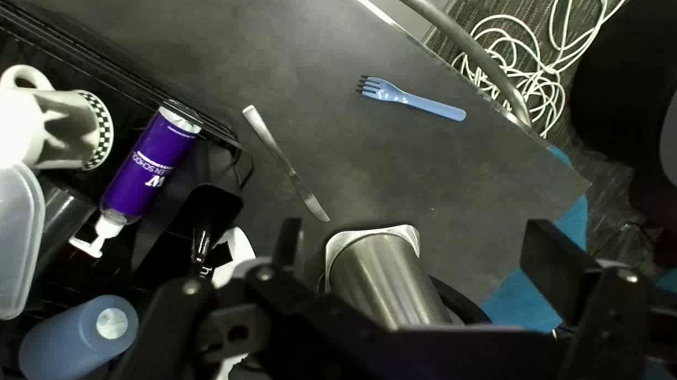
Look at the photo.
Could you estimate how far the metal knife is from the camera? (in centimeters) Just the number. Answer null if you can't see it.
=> 56.8
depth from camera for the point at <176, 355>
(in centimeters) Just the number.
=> 8.3
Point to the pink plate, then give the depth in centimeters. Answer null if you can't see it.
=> null
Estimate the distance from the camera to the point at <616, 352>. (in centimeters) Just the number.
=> 7.9
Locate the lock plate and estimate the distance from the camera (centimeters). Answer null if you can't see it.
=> null
